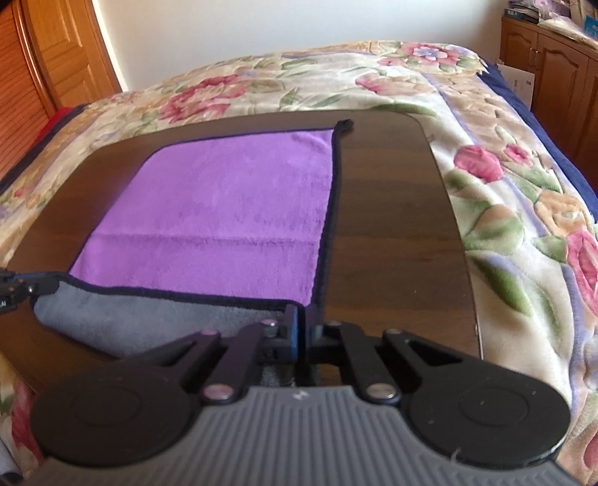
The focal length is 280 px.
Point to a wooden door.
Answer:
(62, 60)

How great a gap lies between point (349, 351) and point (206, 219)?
0.684 ft

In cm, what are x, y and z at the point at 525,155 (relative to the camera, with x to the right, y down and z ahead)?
(31.8, -13.0, 28.3)

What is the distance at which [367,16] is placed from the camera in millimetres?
1041

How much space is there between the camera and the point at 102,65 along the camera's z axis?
1.18 metres

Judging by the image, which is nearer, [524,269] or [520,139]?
[524,269]

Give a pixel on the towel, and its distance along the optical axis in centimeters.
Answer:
(224, 202), 25.9 centimeters

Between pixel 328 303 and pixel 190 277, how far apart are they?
109 millimetres

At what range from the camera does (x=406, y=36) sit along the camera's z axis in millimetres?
1083

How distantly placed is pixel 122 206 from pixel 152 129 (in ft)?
1.01

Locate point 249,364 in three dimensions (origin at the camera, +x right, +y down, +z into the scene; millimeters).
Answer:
(-14, 31, 68)

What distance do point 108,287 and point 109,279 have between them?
0.01 meters

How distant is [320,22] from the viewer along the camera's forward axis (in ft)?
3.64

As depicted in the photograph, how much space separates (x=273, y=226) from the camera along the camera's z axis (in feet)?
0.76

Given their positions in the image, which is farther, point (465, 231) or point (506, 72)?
point (506, 72)

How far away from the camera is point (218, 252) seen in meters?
0.22

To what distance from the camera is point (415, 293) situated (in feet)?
0.59

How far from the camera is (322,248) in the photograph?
209 millimetres

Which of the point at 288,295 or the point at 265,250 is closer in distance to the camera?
the point at 288,295
